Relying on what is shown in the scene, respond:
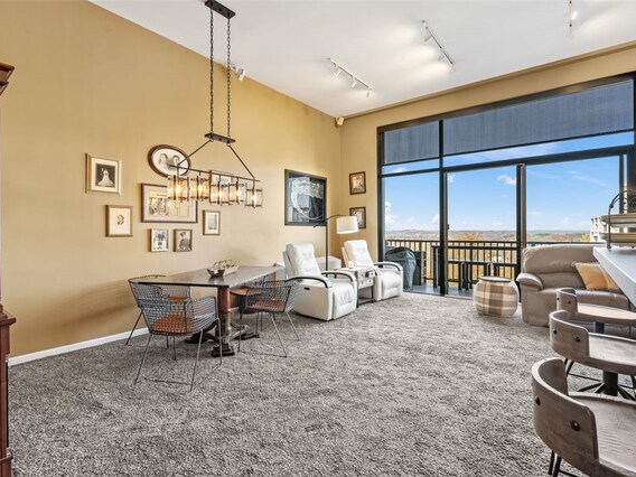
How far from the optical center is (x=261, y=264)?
5.35 m

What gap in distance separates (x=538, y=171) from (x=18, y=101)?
6.56m

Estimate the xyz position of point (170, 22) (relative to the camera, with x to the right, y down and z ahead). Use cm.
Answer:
(-168, -245, 375)

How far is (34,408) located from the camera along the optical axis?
220cm

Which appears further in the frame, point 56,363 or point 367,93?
point 367,93

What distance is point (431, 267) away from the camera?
6.79 metres

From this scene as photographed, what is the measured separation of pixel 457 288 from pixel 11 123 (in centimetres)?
689

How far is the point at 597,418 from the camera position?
42.1 inches

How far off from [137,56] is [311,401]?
4.07 m

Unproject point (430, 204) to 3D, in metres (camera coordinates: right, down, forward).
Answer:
(2.12, -0.64, 6.30)

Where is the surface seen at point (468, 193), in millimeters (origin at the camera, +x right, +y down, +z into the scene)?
(2651, -798, 5895)

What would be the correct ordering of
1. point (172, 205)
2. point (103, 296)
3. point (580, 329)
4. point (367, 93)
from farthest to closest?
point (367, 93) → point (172, 205) → point (103, 296) → point (580, 329)

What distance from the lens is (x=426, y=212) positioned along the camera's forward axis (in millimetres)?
6397

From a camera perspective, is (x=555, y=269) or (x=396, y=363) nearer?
(x=396, y=363)

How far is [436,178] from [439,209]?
583mm

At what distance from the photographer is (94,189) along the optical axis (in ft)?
11.2

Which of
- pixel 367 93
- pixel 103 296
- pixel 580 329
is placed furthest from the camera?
pixel 367 93

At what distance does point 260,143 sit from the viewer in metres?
5.34

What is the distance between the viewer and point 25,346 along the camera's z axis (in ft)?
9.82

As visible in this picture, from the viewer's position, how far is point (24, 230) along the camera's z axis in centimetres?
297

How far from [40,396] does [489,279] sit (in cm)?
496

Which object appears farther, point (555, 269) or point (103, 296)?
point (555, 269)

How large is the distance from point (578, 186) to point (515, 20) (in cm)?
271
